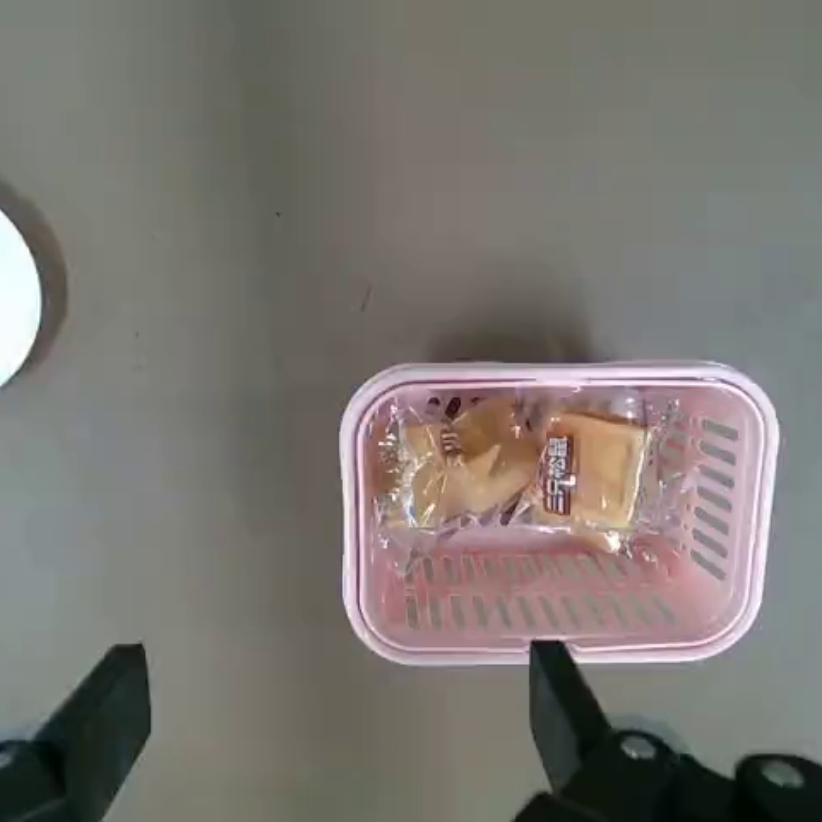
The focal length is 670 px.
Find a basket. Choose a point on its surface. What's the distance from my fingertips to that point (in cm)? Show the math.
Where the fingertips would meet: at (344, 646), depth ≈ 15.6 cm
Basket: at (552, 610), depth ≈ 48.7 cm
Forward = object depth - fingertip depth = 48.7 - 15.6 = 33.1 cm
Right of the fingertips ≈ 13.5 cm
Down from the fingertips ≈ 9.0 cm
Straight-line distance = sqrt(forward^2 + right^2 + down^2) = sqrt(33.1^2 + 13.5^2 + 9.0^2) = 36.9 cm
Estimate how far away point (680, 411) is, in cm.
46.9
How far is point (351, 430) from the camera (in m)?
0.417
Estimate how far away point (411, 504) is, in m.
0.423
